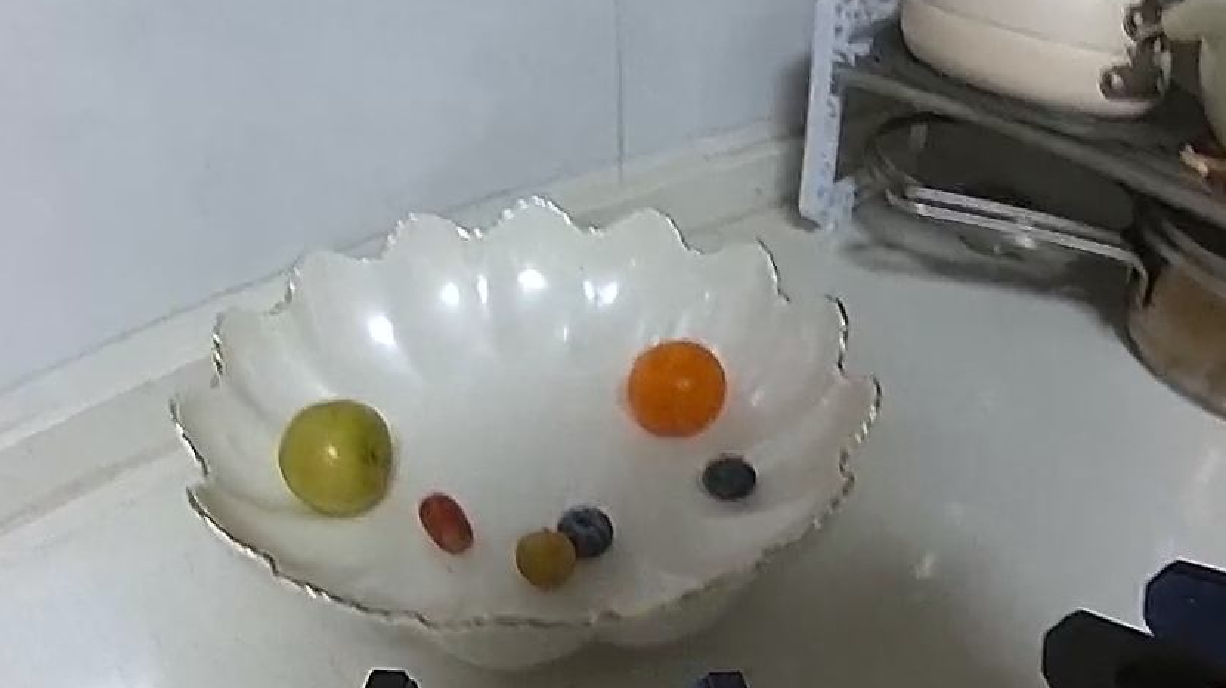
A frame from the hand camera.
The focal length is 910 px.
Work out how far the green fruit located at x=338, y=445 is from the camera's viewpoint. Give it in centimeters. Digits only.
36.1

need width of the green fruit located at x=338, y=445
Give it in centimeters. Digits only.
4.8

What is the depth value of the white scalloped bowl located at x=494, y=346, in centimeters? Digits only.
46.6

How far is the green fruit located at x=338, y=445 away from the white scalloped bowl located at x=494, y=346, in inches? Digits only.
5.1

